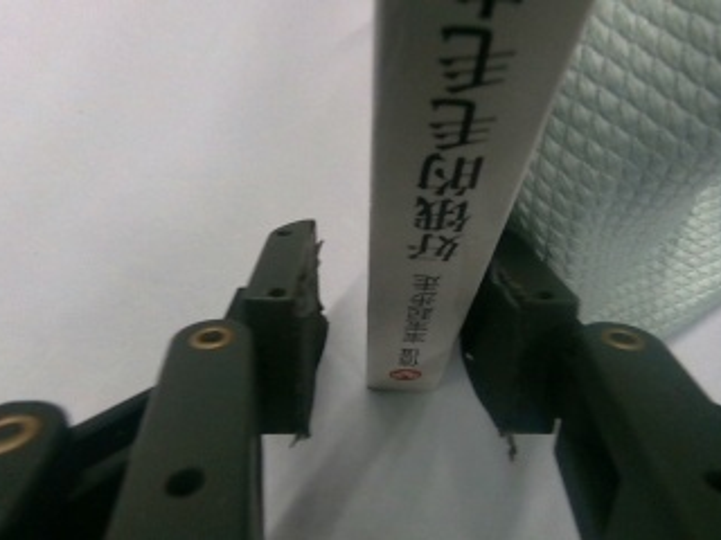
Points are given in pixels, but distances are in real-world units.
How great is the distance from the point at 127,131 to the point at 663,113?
0.473 feet

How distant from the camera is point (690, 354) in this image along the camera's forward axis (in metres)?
0.11

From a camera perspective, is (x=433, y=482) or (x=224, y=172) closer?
(x=433, y=482)

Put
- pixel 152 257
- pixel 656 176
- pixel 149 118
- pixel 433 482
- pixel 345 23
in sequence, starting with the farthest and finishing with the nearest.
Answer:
pixel 345 23 → pixel 149 118 → pixel 152 257 → pixel 433 482 → pixel 656 176

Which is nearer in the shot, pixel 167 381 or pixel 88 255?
pixel 167 381

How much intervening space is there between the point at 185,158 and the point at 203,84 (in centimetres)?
3.5

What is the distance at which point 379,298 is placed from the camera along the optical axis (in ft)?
0.25

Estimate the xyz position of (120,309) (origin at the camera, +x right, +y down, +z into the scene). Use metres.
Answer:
(-0.059, 0.010, 0.120)

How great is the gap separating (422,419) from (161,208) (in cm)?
9.1

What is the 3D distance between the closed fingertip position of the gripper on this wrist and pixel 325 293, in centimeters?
2.2

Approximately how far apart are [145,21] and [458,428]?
0.597 ft

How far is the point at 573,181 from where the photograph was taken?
8.2cm

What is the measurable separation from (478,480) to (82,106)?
16.1cm

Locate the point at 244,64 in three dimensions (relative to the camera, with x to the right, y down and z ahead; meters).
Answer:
(-0.041, -0.072, 0.171)

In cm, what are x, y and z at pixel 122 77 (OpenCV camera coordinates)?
(-8.1, -6.6, 16.6)

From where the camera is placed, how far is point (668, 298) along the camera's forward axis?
0.364ft

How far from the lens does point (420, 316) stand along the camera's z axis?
0.261ft

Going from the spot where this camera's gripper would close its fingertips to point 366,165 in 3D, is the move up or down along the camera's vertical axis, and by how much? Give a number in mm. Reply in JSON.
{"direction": "up", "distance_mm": 33}

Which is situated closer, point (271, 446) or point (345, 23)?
point (271, 446)

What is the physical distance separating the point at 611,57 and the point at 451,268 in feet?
0.13

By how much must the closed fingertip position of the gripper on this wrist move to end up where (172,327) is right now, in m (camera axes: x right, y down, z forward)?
(-0.055, 0.012, 0.006)

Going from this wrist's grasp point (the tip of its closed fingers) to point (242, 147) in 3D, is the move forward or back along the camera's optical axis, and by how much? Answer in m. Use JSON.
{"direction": "forward", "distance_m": 0.038}

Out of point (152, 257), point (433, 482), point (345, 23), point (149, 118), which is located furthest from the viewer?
point (345, 23)

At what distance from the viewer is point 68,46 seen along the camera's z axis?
175 millimetres

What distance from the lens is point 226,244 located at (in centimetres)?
13.0

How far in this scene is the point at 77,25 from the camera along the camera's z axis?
18.2 centimetres

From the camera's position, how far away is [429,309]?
7.8cm
